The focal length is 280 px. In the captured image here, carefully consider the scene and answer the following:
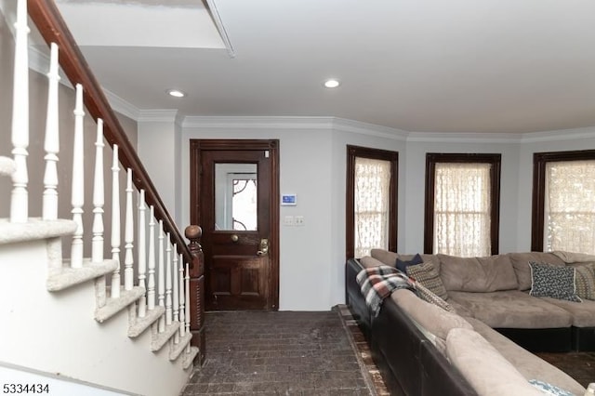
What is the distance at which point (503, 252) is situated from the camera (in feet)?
13.4

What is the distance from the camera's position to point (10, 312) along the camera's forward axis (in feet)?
2.55

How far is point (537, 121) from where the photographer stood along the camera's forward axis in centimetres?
337

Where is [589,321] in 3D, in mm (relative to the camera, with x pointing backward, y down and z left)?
(-2562, 1130, -2683)

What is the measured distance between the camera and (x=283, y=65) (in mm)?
2027

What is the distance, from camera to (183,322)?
2.04 meters

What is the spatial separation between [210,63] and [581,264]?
4413 mm

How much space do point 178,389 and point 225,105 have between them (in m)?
2.48

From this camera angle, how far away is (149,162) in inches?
123

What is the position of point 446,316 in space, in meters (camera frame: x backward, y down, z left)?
(-1.54, 0.65, -0.82)

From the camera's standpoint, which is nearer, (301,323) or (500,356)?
(500,356)

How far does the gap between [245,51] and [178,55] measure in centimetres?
47

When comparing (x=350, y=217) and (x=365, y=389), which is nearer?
(x=365, y=389)

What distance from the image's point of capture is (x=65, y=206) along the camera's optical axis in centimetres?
206

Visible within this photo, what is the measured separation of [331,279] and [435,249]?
1.78m

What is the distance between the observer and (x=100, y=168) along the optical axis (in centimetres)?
112

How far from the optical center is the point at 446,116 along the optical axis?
3.23 m

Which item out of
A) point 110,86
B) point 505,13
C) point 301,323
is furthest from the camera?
point 301,323

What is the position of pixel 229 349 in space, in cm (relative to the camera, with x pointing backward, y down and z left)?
(-250, 136, 61)

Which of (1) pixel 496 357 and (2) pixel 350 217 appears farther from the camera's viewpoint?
(2) pixel 350 217

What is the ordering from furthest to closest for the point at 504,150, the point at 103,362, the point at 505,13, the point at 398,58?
the point at 504,150 > the point at 398,58 > the point at 505,13 > the point at 103,362

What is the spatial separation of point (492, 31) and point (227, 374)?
289 cm

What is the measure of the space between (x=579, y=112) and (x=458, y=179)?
4.72ft
